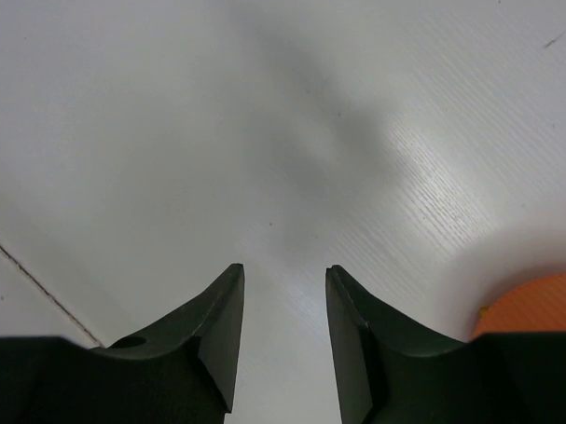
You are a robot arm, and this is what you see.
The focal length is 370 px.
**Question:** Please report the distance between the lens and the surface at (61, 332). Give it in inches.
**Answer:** 15.4 inches

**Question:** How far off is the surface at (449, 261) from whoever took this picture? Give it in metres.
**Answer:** 0.298 metres

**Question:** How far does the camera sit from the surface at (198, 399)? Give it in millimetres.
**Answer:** 73 millimetres

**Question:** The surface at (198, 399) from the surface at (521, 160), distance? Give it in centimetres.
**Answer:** 28.9 centimetres

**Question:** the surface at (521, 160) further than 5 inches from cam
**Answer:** yes

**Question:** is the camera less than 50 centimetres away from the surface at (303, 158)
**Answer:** yes

